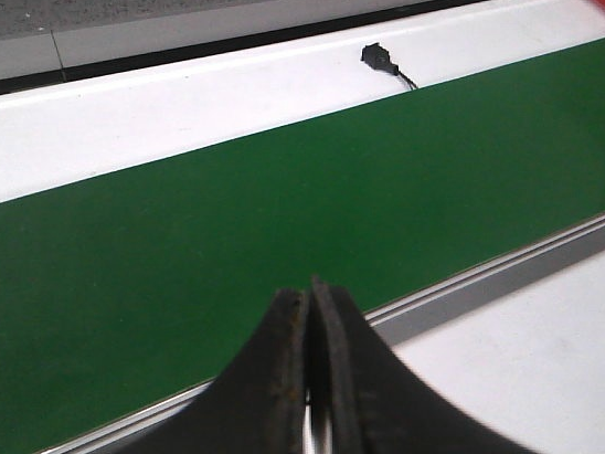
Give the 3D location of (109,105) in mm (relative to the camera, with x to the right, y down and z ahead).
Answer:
(-167, -105, 467)

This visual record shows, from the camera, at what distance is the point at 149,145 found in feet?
1.460

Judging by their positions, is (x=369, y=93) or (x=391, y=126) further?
(x=369, y=93)

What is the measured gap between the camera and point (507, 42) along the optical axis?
577 millimetres

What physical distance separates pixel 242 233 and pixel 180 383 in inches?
3.62

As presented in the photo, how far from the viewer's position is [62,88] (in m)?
0.474

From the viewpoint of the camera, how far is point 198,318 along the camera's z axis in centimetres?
28.3

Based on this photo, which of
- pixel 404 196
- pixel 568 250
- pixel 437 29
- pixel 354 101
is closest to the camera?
pixel 404 196

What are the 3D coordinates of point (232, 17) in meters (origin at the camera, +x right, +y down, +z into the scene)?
(-0.066, -0.198, 0.503)

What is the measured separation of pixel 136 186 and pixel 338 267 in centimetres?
13.3

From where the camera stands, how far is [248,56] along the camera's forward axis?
1.719 ft

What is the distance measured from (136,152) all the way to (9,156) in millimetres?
95

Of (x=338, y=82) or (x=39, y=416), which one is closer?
(x=39, y=416)

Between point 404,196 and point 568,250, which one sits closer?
point 404,196

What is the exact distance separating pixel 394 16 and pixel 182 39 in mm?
239

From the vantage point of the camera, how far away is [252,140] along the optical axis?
362 mm

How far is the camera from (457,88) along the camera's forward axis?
1.355 ft

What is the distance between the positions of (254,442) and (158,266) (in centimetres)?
24.7

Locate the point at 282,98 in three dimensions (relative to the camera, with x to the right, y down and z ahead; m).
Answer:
(-0.019, -0.118, 0.493)

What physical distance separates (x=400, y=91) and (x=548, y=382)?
28.7 cm

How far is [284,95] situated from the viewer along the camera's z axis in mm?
496

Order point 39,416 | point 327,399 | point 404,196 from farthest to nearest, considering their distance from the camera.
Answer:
point 404,196, point 39,416, point 327,399

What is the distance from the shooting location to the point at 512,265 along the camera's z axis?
0.342 meters
